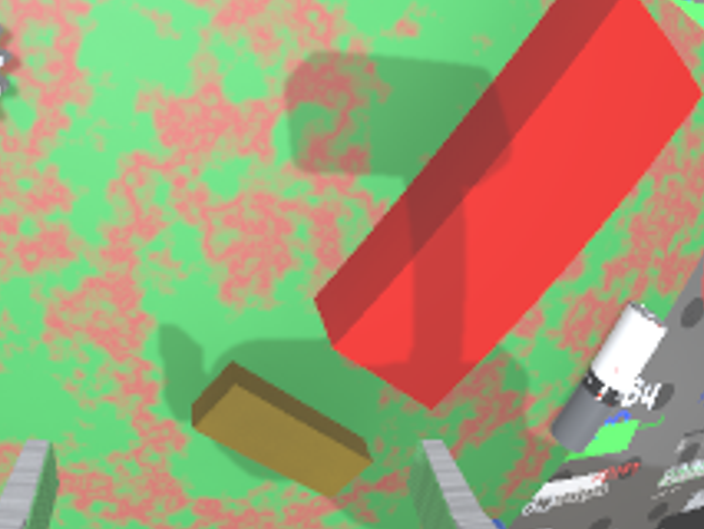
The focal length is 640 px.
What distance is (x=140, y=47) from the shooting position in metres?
0.176

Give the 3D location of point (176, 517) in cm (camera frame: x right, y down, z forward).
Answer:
(-7.6, 11.6, 26.6)

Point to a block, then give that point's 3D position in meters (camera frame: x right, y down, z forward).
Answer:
(279, 431), at (-0.026, 0.063, 0.234)

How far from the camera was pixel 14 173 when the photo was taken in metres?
0.181

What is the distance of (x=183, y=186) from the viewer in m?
0.199

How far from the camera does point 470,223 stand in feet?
0.639

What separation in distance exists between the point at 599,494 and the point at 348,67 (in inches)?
10.99

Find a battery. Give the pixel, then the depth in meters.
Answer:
(609, 378), 0.266 meters

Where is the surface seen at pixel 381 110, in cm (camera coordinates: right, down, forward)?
(1.1, -5.0, 20.5)

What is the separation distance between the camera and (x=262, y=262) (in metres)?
0.218

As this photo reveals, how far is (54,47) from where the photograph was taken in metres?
0.168

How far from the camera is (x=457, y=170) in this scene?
200 millimetres

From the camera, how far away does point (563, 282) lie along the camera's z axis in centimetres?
25.7
